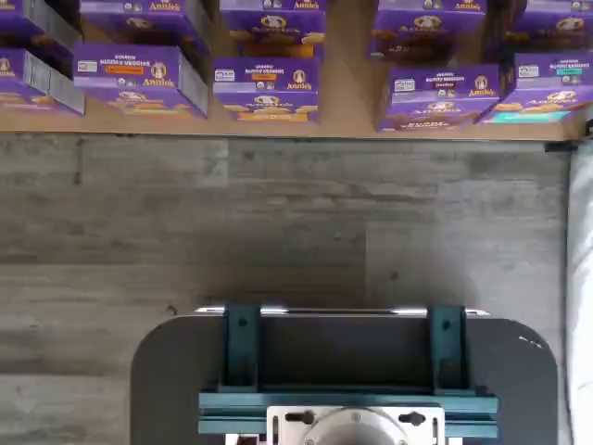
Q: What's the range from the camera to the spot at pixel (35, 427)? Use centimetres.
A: 101.7
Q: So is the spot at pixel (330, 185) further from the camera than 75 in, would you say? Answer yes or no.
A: No.
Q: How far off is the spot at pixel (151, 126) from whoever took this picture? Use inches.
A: 37.1
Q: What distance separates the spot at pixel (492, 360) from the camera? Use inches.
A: 25.6
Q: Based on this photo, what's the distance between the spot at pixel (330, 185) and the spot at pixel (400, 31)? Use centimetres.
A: 30.5
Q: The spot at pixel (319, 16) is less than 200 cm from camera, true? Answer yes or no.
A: Yes.
